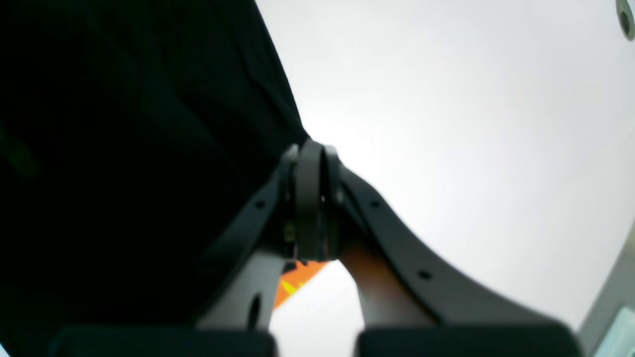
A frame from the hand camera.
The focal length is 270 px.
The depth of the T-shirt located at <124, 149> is 6.3 in.
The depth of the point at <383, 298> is 2.7 in.
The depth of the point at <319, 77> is 8.2 in.
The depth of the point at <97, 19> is 5.9 in.
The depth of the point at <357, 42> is 8.3 in.
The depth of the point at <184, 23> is 6.6 in.
